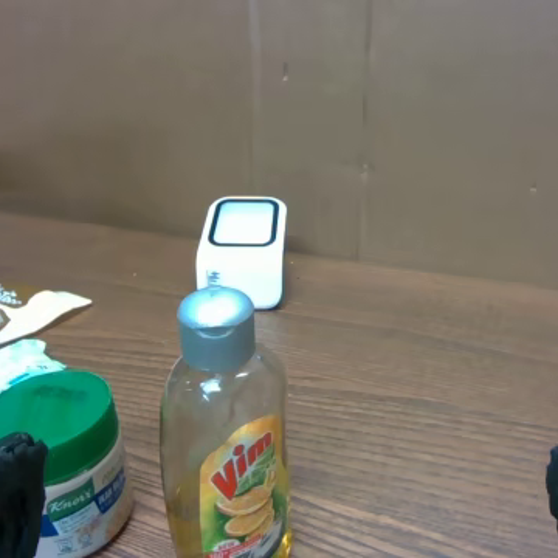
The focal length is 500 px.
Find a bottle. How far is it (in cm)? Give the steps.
Position in the image: (225, 462)
Endpoints: (162, 424), (285, 421)
Span in the image = sqrt((285 - 162)^2 + (424 - 421)^2) = 123 px
Real span: about 5.3 cm
Distance = focal length * real span / span in the image = 500 * 5.3 / 123 = 21.5 cm
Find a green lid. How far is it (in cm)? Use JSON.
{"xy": [56, 408], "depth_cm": 26.2}
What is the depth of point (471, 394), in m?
0.407
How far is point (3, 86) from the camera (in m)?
0.755
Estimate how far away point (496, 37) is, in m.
0.505
